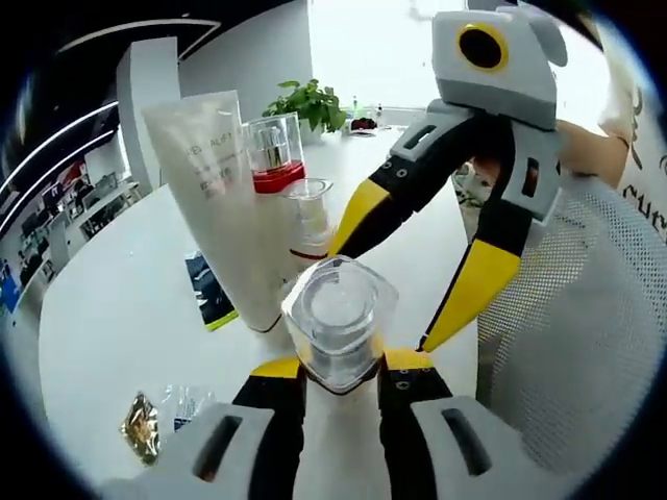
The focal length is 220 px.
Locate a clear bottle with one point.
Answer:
(339, 318)

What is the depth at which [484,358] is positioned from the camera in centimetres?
14.8

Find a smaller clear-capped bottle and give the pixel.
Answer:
(309,214)

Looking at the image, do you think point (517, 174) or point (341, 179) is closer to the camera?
point (517, 174)

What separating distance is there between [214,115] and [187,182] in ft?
0.13

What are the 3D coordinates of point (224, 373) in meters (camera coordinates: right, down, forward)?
(-0.096, 0.105, 0.146)

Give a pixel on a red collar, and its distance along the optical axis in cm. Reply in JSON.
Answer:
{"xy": [278, 178], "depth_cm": 12.8}

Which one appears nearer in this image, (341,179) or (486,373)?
(486,373)

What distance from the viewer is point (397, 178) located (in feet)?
0.34

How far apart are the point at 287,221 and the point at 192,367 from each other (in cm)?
16.3

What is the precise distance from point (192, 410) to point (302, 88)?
3.821 feet

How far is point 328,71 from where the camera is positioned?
184.8 cm

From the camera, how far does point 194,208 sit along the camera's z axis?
0.08m

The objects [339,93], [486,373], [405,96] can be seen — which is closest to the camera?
[486,373]

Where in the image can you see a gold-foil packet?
(139, 425)

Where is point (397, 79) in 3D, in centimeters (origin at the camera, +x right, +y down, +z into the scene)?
(61.0, -174.5, 171.4)

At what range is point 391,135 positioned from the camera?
1.05 metres

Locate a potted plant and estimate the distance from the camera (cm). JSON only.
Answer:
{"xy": [311, 104], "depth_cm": 78.4}

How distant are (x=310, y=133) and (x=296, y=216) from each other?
89.4cm

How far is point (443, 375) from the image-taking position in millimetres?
136

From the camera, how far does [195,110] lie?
0.07m

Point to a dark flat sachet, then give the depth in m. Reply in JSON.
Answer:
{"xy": [208, 292], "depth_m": 0.222}

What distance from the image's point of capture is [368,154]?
678 millimetres
